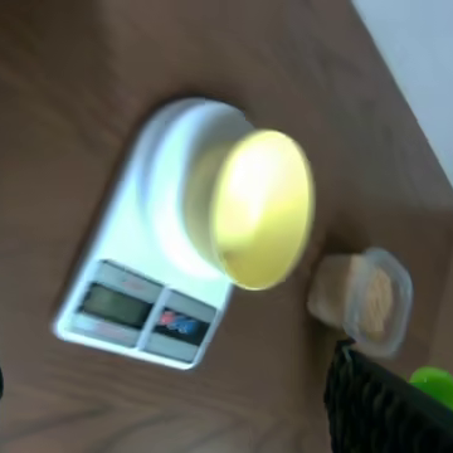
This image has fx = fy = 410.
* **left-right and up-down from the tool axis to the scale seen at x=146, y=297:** 0.6 inches to the left, 4.7 inches down
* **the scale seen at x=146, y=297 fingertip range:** 8.9 inches
